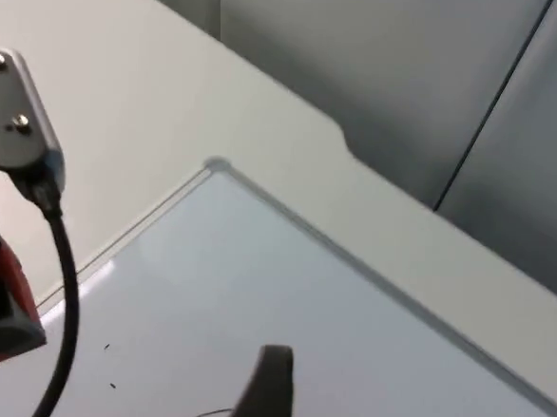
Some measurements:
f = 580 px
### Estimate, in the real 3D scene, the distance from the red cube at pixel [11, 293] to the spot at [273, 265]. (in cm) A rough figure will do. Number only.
33

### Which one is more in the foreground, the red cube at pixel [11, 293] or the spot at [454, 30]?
red cube at pixel [11, 293]

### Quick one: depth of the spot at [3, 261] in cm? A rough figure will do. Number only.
31

